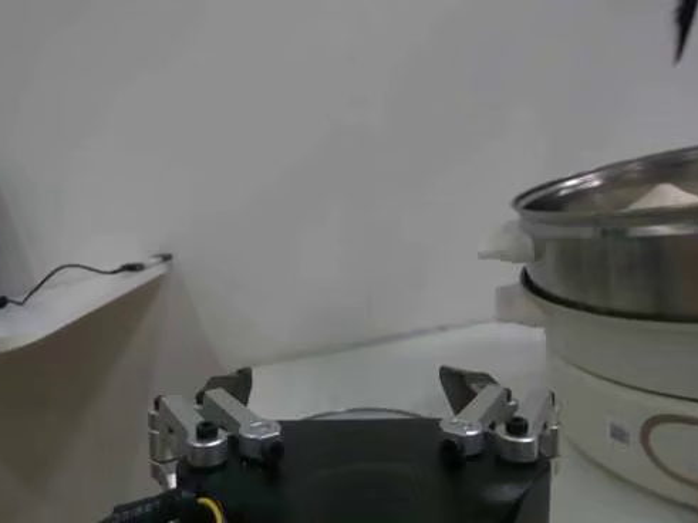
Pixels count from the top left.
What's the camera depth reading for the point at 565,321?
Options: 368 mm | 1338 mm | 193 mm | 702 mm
368 mm
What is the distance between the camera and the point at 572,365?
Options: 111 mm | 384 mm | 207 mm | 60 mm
384 mm
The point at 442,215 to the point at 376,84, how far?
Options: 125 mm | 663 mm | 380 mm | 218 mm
218 mm
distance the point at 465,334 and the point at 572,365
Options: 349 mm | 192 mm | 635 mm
349 mm
